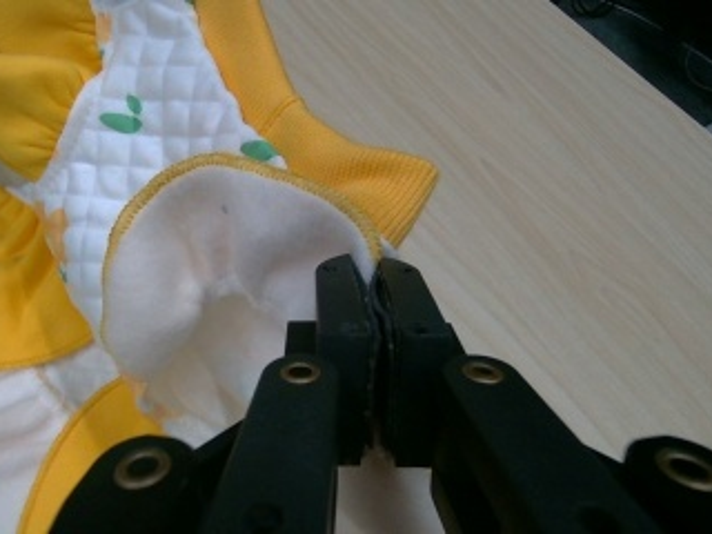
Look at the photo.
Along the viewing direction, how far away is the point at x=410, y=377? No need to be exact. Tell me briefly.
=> Somewhere near 8 cm.
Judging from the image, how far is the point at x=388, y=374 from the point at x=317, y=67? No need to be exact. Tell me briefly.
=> Looks like 27 cm.
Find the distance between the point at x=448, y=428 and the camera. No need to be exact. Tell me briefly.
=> Maybe 7 cm.
